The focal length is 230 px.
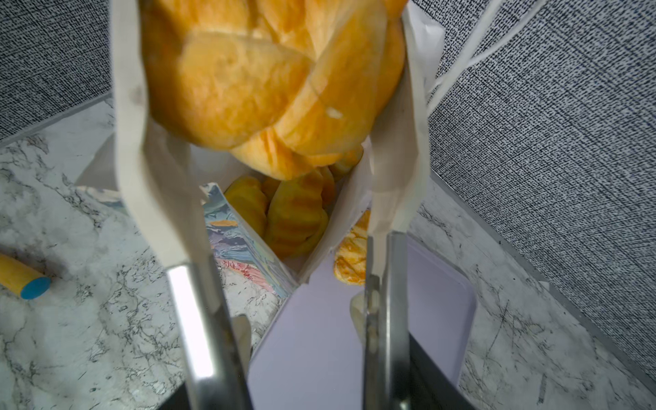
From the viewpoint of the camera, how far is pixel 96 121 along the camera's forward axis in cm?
37.3

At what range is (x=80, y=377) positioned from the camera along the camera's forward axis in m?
0.265

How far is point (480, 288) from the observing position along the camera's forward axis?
40.0cm

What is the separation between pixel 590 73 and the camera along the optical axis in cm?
27.3

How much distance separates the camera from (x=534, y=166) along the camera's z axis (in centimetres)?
36.8

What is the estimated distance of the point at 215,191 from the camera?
105 mm

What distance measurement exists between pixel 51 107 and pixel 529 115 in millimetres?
781

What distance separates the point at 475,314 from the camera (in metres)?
0.382

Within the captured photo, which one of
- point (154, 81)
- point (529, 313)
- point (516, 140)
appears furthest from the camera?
point (529, 313)

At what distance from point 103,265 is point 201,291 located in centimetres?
37.0

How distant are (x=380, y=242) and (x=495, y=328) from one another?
17.92 inches

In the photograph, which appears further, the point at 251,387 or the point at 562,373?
the point at 562,373

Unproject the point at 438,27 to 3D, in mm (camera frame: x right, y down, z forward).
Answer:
(95, -125, 181)

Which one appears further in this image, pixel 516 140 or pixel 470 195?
pixel 470 195

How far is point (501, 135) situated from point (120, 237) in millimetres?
599

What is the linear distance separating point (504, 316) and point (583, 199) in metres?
0.210

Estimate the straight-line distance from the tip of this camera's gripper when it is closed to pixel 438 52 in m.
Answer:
0.199

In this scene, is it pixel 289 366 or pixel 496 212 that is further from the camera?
pixel 496 212

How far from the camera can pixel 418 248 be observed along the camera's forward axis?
0.398 metres

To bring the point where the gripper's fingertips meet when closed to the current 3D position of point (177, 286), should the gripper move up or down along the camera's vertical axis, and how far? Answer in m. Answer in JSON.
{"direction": "up", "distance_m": 0.032}

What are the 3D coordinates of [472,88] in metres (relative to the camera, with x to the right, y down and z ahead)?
(0.247, -0.163, 0.367)

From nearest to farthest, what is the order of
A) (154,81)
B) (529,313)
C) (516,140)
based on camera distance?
(154,81), (516,140), (529,313)

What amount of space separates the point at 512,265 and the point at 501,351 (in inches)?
5.68

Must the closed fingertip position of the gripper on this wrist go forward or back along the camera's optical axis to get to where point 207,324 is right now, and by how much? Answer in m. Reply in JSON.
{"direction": "back", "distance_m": 0.043}

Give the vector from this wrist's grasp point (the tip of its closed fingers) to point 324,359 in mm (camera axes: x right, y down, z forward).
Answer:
(10, 158, 220)

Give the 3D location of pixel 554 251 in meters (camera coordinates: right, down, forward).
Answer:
(0.431, 0.094, 0.418)

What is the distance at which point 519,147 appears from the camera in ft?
1.205
